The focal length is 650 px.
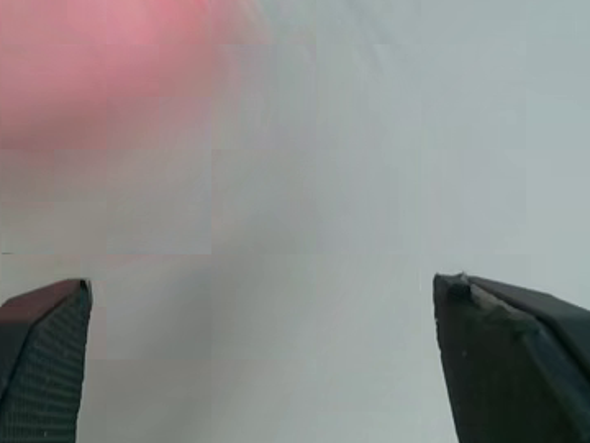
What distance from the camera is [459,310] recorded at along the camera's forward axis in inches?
3.78

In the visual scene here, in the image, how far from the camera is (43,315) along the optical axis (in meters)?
0.077

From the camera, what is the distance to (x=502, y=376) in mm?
82

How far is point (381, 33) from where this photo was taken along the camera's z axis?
35.7cm

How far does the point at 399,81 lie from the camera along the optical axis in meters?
0.349

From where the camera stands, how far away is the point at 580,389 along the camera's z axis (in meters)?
0.071

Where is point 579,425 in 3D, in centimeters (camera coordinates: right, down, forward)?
(2.8, 2.0, 6.7)

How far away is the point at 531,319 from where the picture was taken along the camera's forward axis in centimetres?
8.0

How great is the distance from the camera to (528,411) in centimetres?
7.5

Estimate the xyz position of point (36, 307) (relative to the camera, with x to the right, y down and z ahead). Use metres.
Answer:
(-0.033, 0.011, 0.078)

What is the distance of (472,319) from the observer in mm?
91
